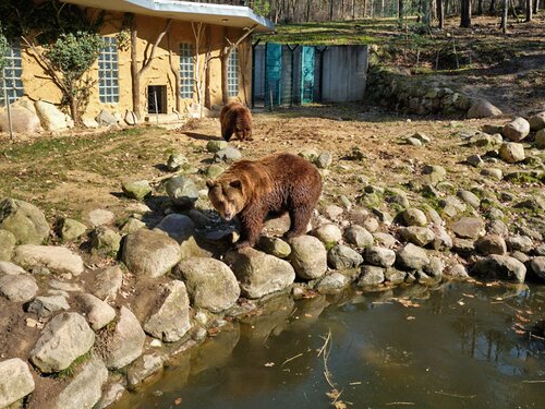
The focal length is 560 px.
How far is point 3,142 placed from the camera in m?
11.9

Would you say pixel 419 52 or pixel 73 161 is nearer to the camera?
pixel 73 161

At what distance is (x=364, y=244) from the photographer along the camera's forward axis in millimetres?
8090

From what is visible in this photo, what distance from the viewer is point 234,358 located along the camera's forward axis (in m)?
5.86

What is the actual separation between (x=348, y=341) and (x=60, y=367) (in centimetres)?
302

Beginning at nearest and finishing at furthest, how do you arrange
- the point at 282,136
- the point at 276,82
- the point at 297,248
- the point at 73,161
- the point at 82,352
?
the point at 82,352
the point at 297,248
the point at 73,161
the point at 282,136
the point at 276,82

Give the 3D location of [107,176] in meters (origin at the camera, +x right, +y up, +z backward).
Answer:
(-2.60, 0.45, -8.87)

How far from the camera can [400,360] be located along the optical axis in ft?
19.2

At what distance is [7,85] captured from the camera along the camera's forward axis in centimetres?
1334

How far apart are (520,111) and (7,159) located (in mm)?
14200

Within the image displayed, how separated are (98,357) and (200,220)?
107 inches

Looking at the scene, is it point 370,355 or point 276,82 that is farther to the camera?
point 276,82

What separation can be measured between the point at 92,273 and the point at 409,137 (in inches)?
333

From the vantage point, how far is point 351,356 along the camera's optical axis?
19.4 ft

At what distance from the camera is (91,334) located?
5.19 m

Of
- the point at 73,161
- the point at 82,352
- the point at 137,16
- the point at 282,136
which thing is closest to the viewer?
the point at 82,352

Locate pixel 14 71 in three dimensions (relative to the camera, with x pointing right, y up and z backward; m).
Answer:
(-6.20, 3.20, -13.59)

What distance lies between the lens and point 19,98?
1370 centimetres

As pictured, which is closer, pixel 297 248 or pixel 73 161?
pixel 297 248

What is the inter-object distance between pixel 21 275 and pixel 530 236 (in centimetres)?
741

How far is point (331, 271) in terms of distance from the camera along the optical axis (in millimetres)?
7726

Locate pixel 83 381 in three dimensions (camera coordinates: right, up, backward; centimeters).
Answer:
(-164, -153, -489)

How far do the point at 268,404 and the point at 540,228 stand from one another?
6.15 metres
